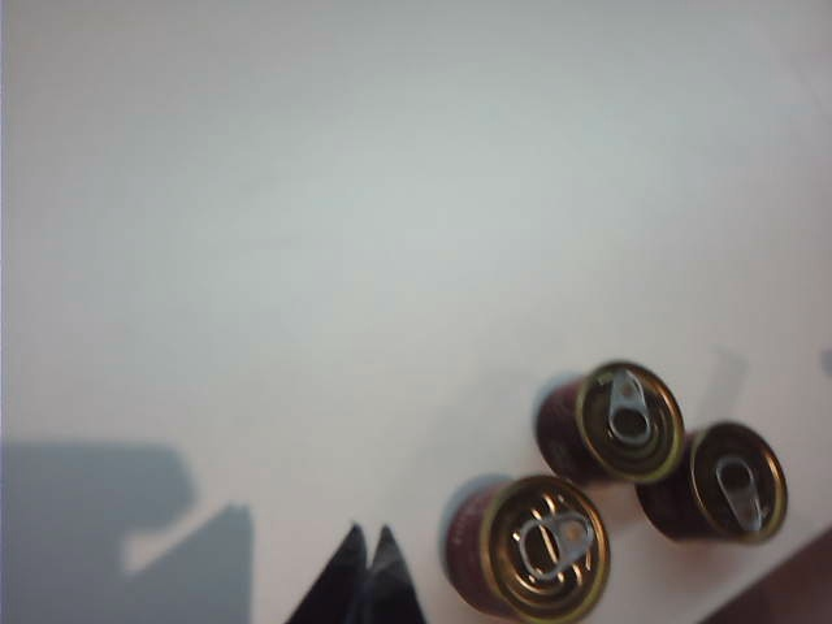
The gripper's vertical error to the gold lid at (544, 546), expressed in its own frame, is 4.1 inches down.
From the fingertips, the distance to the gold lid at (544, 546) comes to 5.7 inches.
